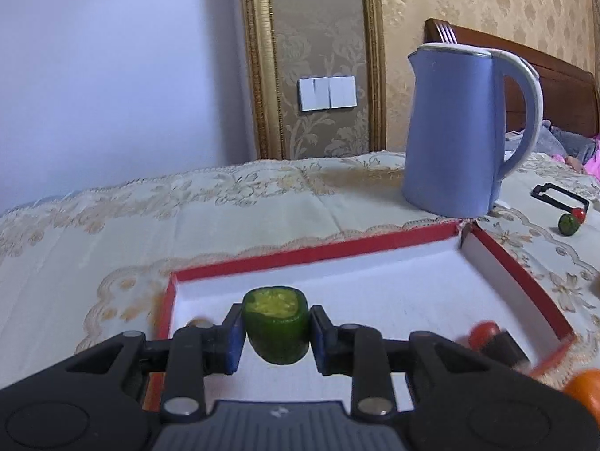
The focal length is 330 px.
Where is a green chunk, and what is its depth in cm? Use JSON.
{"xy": [274, 314], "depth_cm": 13.0}
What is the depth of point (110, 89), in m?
0.738
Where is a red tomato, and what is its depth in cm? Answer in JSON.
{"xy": [483, 331], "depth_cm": 20.7}
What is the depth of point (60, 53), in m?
0.639
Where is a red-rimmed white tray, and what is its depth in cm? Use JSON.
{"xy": [446, 278], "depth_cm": 29.7}
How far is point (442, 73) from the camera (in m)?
0.341
